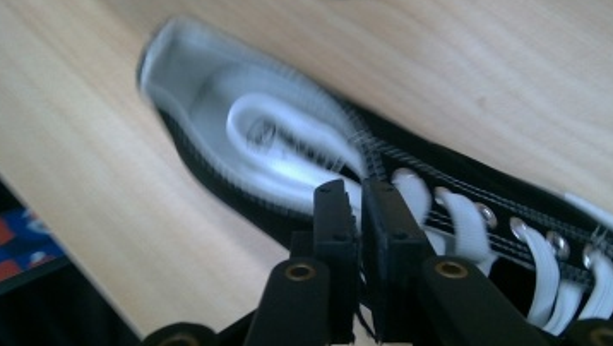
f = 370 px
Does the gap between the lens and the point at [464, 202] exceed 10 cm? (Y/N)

Y

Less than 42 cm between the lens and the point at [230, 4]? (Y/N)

Y

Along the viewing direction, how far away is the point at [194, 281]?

21.1 cm

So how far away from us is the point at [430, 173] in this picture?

18.1 cm

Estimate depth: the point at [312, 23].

21.3 cm

